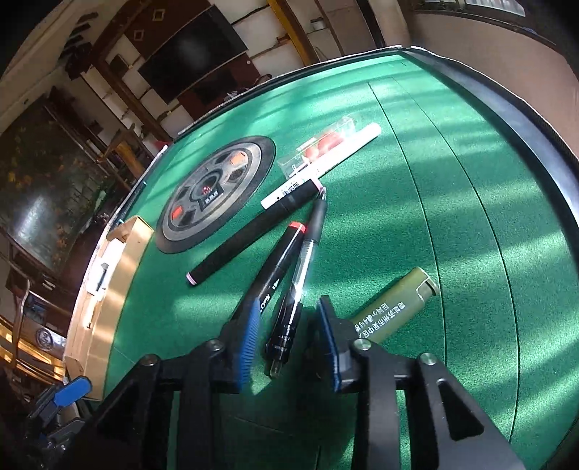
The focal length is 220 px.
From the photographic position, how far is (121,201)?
1.536m

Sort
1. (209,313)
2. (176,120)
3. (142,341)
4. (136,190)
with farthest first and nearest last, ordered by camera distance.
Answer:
1. (176,120)
2. (136,190)
3. (142,341)
4. (209,313)

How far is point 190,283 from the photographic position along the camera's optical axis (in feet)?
0.677

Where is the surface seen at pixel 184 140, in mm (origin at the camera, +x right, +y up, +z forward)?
(-352, 352, 636)

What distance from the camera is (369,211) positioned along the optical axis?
15.8 centimetres

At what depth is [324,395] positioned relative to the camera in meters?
0.103

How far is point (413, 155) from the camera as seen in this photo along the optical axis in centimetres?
16.6

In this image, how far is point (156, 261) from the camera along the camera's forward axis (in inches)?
10.63

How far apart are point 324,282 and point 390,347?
0.061 metres

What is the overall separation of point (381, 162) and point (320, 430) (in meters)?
0.208

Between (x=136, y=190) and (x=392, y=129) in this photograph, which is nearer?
(x=392, y=129)

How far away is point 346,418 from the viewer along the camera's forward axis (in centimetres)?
9.0

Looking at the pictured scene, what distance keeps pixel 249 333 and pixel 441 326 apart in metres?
0.100

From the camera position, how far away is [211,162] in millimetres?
362

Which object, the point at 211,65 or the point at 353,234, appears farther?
the point at 211,65

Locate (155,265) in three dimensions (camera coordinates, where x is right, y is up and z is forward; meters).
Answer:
(-0.181, -0.029, 0.265)

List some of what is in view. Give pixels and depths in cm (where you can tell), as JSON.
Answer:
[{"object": "olive-green lighter", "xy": [393, 307], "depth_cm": 10.2}, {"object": "clear-barrelled black pen", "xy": [297, 286]}, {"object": "white marker", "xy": [326, 166], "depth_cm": 19.9}]

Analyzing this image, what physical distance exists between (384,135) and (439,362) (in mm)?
215
